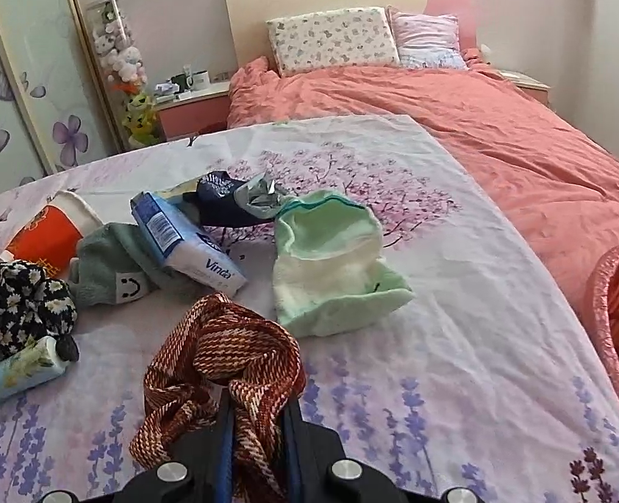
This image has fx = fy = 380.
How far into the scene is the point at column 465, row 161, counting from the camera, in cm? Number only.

89.6

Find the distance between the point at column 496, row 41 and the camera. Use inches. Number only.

78.5

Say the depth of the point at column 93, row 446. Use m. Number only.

0.135

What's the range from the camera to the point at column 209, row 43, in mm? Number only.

1859

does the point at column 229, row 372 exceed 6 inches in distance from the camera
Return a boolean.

False

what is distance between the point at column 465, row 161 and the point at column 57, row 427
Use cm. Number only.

97.4

